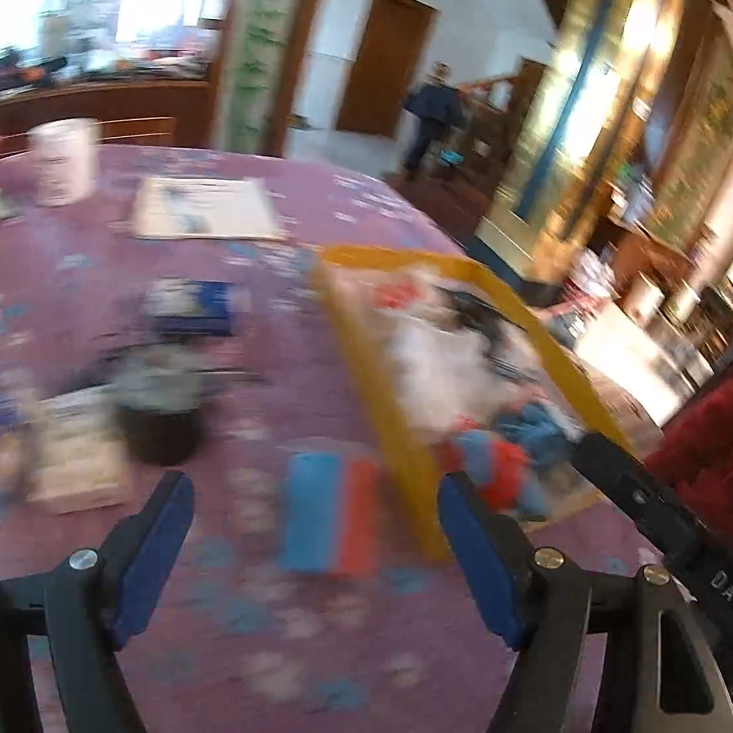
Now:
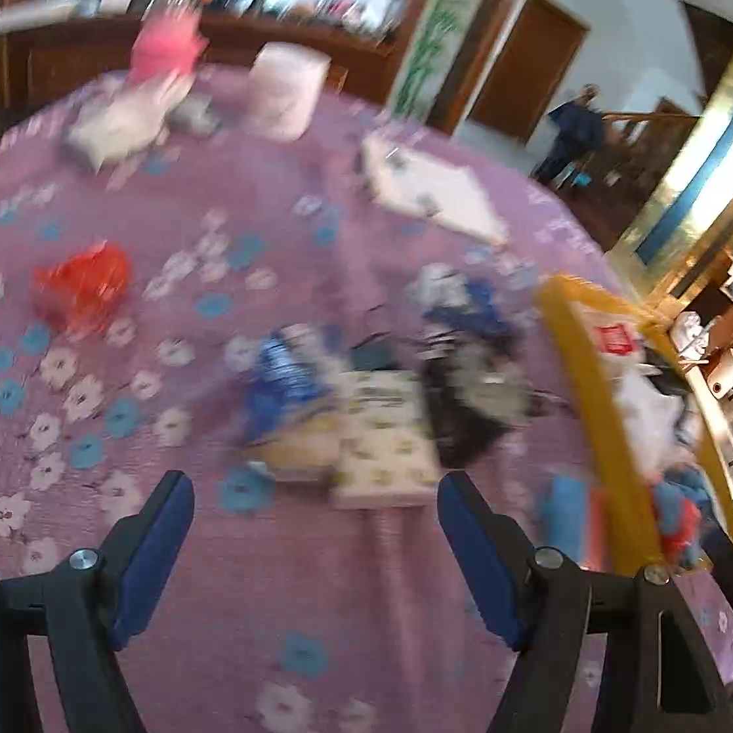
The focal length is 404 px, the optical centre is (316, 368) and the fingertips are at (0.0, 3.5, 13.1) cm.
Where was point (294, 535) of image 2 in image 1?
[16, 539]
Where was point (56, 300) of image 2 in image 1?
out of view
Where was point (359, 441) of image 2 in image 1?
[43, 455]
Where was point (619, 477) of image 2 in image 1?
[391, 438]
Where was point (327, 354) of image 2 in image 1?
[29, 388]
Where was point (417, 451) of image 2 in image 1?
[97, 454]
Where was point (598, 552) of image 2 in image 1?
[361, 528]
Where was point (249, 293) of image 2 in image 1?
[7, 352]
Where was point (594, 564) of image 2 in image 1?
[354, 542]
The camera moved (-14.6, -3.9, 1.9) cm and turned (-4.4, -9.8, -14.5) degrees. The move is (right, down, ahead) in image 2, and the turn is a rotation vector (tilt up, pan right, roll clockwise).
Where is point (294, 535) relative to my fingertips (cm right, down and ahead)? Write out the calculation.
Match in image 1: (16, 539)
Lens distortion: too large to triangulate
Estimated depth ≈ 18.7 cm
Right of the camera ≈ -1.1 cm
Down from the camera ≈ 8.2 cm
Offset = (right, down, depth) − fingertips = (-1.1, 8.2, 18.7) − (0.0, 3.5, 13.1) = (-1.1, 4.7, 5.6) cm
Is that point where the fingertips would close? no
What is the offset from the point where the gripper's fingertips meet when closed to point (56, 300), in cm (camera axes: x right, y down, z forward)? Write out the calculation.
Match in image 1: out of view, so can't triangulate
Estimated depth ≈ 19.7 cm
Right of the camera ≈ -15.1 cm
Down from the camera ≈ -4.0 cm
Offset = (right, down, depth) − fingertips = (-15.1, -4.0, 19.7) − (0.0, 3.5, 13.1) = (-15.1, -7.5, 6.6) cm
Is that point where the fingertips would close? no
